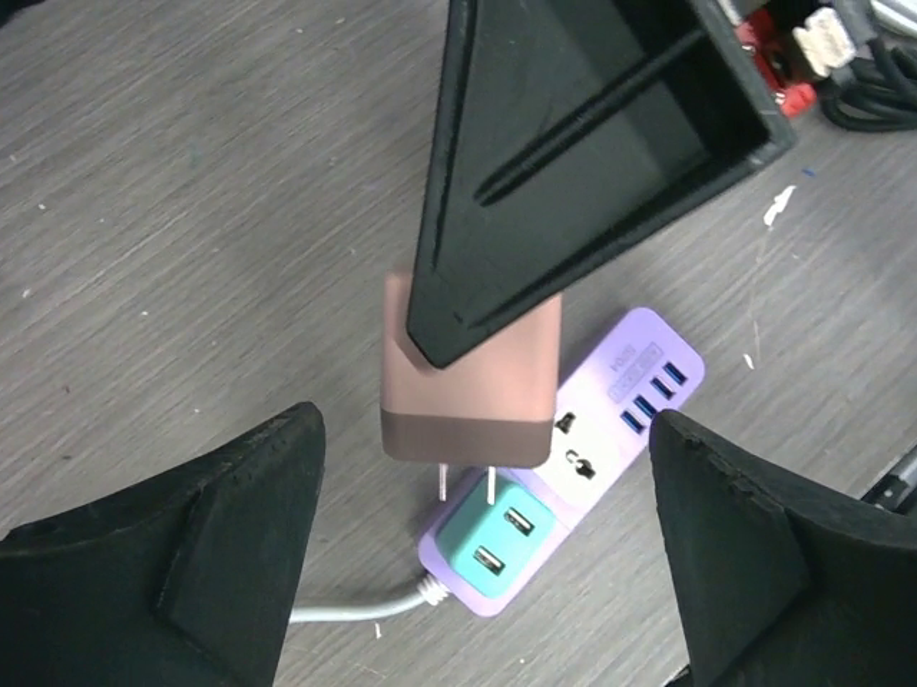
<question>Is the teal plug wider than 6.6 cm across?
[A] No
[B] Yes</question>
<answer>A</answer>
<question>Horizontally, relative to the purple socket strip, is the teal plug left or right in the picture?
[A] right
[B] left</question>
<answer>B</answer>
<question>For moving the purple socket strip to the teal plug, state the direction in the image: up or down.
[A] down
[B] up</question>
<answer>A</answer>
